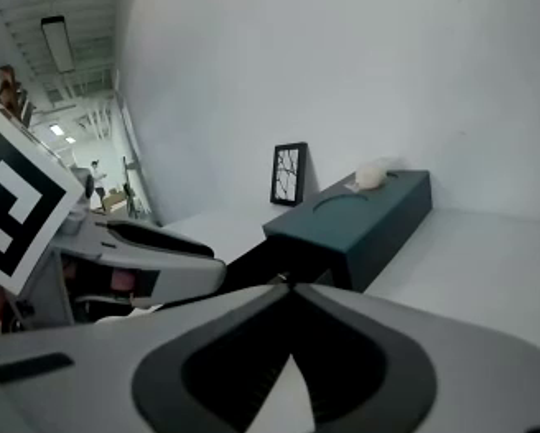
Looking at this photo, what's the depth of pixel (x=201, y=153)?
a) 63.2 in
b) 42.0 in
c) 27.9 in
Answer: b) 42.0 in
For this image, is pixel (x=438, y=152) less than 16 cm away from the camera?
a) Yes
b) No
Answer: b) No
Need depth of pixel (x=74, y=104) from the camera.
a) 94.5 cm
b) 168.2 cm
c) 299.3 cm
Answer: c) 299.3 cm
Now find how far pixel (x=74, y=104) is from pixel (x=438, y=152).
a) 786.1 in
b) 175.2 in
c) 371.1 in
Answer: b) 175.2 in
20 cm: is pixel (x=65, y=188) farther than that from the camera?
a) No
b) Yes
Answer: a) No
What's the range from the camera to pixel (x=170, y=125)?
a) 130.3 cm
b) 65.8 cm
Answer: a) 130.3 cm
